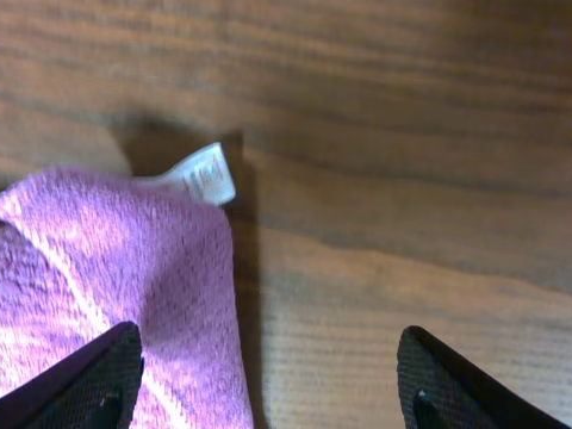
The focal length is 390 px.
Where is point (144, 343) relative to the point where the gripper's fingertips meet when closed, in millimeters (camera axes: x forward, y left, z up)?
(15, 36, -3)

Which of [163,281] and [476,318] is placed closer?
[163,281]

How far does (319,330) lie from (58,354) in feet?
0.301

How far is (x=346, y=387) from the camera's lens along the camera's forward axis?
14.6 centimetres

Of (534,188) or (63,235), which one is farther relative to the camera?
(534,188)

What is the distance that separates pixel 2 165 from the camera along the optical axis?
127 mm

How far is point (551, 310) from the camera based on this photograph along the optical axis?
0.479ft

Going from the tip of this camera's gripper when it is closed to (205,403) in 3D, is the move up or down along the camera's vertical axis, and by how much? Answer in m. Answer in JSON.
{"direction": "down", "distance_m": 0.028}

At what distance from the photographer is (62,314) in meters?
0.124

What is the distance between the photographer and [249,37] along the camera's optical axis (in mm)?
126

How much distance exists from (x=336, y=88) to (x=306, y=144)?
21 millimetres

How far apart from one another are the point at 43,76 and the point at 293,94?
0.275ft

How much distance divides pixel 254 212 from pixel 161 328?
0.048 metres

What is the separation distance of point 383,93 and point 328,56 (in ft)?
0.073

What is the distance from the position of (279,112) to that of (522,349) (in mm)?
125

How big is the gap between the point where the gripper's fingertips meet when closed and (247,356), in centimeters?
5.2

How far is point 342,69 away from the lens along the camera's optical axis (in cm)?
13.0

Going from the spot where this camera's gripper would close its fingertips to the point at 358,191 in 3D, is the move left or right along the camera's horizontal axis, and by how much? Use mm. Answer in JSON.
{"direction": "right", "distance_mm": 30}

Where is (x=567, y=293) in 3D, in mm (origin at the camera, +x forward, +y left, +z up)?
(145, -103, -29)

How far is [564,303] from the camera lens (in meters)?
0.146

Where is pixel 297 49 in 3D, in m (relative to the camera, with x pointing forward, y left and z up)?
(0.128, -0.004, 0.055)

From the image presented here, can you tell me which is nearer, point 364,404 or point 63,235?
point 63,235

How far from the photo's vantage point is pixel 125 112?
12.7 cm

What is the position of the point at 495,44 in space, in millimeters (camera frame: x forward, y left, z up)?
(131, -70, 57)

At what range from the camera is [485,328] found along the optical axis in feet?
0.478
